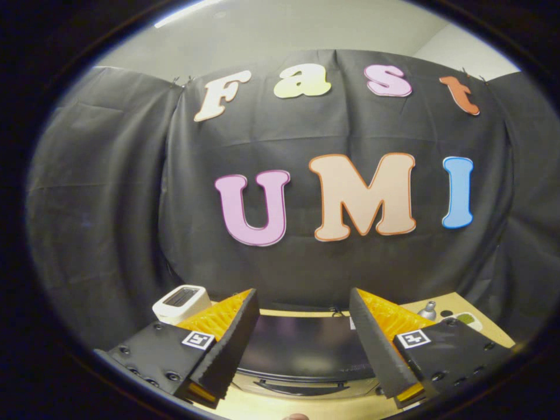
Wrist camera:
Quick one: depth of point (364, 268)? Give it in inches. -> 23.8 inches
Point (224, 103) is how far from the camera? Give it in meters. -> 0.745 meters
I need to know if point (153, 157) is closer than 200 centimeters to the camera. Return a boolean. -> True
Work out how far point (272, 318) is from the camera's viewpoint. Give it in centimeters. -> 55.0 centimeters
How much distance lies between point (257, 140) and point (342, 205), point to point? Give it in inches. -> 16.3 inches
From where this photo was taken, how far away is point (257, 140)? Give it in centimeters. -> 68.0 centimeters
